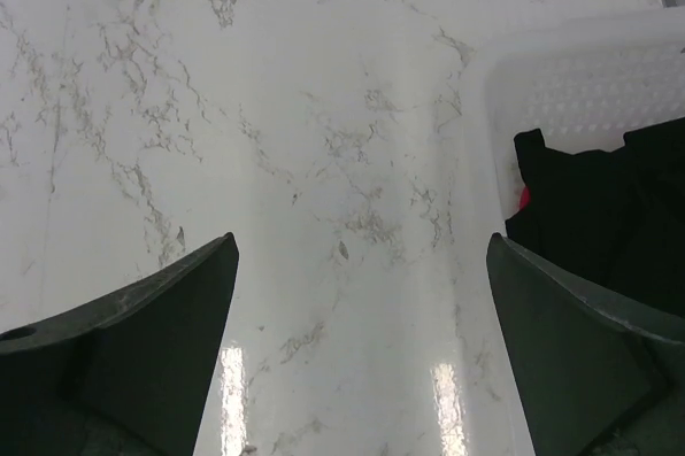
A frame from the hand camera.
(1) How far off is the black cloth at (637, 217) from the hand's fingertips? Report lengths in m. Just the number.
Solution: 0.193
